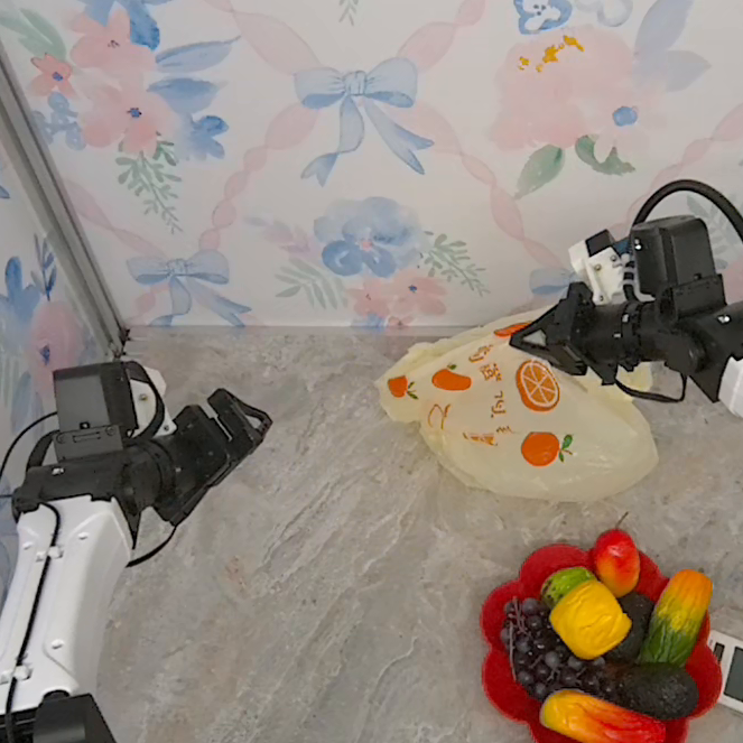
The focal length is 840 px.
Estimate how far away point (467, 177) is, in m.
1.091
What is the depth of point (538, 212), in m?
1.132
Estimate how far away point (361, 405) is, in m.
1.163
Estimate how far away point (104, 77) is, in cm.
97.4
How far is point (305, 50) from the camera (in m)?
0.964
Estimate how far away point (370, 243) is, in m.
1.174
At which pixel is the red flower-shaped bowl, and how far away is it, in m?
(501, 688), 0.866 m
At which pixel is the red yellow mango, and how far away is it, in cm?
(590, 720), 81.0 cm
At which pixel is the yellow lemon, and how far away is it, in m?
(591, 622), 0.833 m
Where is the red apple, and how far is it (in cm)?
(618, 557), 91.7 cm
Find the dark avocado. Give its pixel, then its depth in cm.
(663, 689), 82.9 cm
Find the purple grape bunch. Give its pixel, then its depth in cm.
(538, 656), 88.3 cm
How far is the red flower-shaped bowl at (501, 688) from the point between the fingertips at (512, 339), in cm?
36.4
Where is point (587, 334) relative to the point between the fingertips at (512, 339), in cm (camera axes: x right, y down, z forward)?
6.7, 0.4, -8.3
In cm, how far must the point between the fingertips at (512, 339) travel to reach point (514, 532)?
27.2
